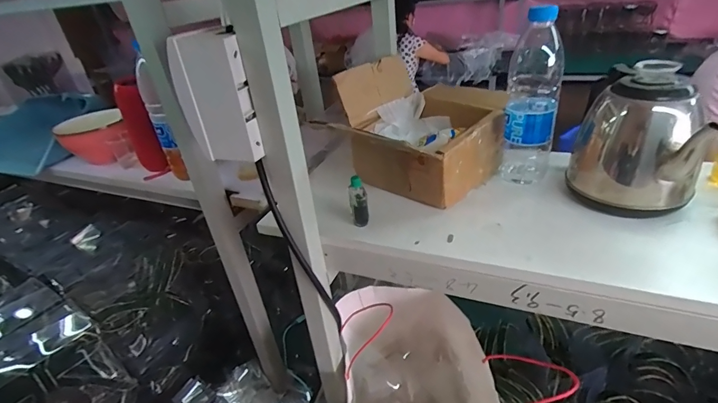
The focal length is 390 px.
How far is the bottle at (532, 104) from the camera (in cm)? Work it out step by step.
Edge pixels: (545, 4), (519, 183)
Physical span ≈ 24.1 cm
Span in pixels = √((545 − 519)² + (183 − 4)²) = 181 px
Distance from the camera = focal length × physical span / span in pixels = 390 × 24.1 / 181 = 51.9 cm
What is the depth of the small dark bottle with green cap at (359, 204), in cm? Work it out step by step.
Edge pixels: (356, 174), (361, 227)
Physical span ≈ 6.7 cm
Span in pixels = √((361 − 356)² + (227 − 174)²) = 53 px
Distance from the camera = focal length × physical span / span in pixels = 390 × 6.7 / 53 = 49.3 cm
